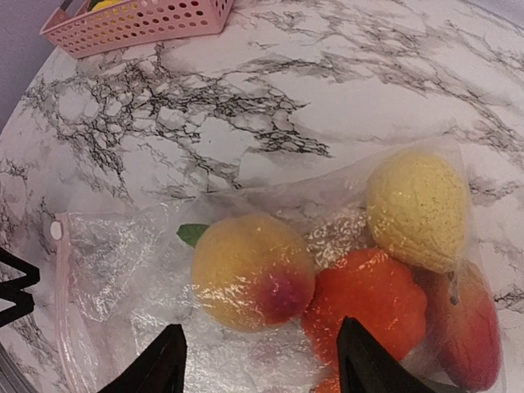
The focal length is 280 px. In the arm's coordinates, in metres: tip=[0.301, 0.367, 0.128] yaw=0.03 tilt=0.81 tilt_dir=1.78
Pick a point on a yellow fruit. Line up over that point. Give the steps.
Yellow fruit: at (417, 194)
Going straight down, the gripper lands at: (277, 320)
Gap right in the picture ≈ 0.081 m
Gap up in the picture ≈ 0.063 m
Picture right, in the arm's axes = (cos(yaw), sin(yaw)) = (cos(0.03), sin(0.03)) = (1.000, 0.030)
Picture up, in the arm's axes = (-sin(yaw), cos(yaw)) = (-0.030, 1.000)
Move = gap right * picture right + gap up * picture up = 0.081 * (1.000, 0.030) + 0.063 * (-0.030, 1.000) = (0.079, 0.065) m
Goal = tip + move = (0.301, 0.367) + (0.079, 0.065) = (0.380, 0.432) m
Distance to move = sqrt(0.079^2 + 0.065^2) = 0.102 m
Already lined up (within 0.02 m)? 0.102 >= 0.02, so no
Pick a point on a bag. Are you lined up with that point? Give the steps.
Bag: at (263, 278)
Going straight down, the gripper lands at: (277, 320)
Gap right in the picture ≈ -0.007 m
Gap up in the picture ≈ 0.022 m
Picture right, in the arm's axes = (cos(yaw), sin(yaw)) = (cos(0.03), sin(0.03)) = (1.000, 0.030)
Picture up, in the arm's axes = (-sin(yaw), cos(yaw)) = (-0.030, 1.000)
Move = gap right * picture right + gap up * picture up = -0.007 * (1.000, 0.030) + 0.022 * (-0.030, 1.000) = (-0.008, 0.022) m
Goal = tip + move = (0.301, 0.367) + (-0.008, 0.022) = (0.293, 0.389) m
Distance to move = sqrt((-0.008)^2 + 0.022^2) = 0.023 m
Lined up (within 0.02 m)? 0.023 >= 0.02, so no
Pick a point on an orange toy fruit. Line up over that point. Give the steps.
Orange toy fruit: at (368, 286)
Going straight down, the gripper lands at: (277, 320)
Gap right in the picture ≈ 0.051 m
Gap up in the picture ≈ 0.015 m
Picture right, in the arm's axes = (cos(yaw), sin(yaw)) = (cos(0.03), sin(0.03)) = (1.000, 0.030)
Picture up, in the arm's axes = (-sin(yaw), cos(yaw)) = (-0.030, 1.000)
Move = gap right * picture right + gap up * picture up = 0.051 * (1.000, 0.030) + 0.015 * (-0.030, 1.000) = (0.051, 0.017) m
Goal = tip + move = (0.301, 0.367) + (0.051, 0.017) = (0.352, 0.384) m
Distance to move = sqrt(0.051^2 + 0.017^2) = 0.054 m
Already lined up (within 0.02 m)? 0.054 >= 0.02, so no
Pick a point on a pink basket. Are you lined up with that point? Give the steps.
Pink basket: at (133, 22)
Going straight down, the gripper lands at: (277, 320)
Gap right in the picture ≈ -0.168 m
Gap up in the picture ≈ 0.314 m
Picture right, in the arm's axes = (cos(yaw), sin(yaw)) = (cos(0.03), sin(0.03)) = (1.000, 0.030)
Picture up, in the arm's axes = (-sin(yaw), cos(yaw)) = (-0.030, 1.000)
Move = gap right * picture right + gap up * picture up = -0.168 * (1.000, 0.030) + 0.314 * (-0.030, 1.000) = (-0.177, 0.309) m
Goal = tip + move = (0.301, 0.367) + (-0.177, 0.309) = (0.124, 0.676) m
Distance to move = sqrt((-0.177)^2 + 0.309^2) = 0.356 m
Lined up (within 0.02 m)? 0.356 >= 0.02, so no
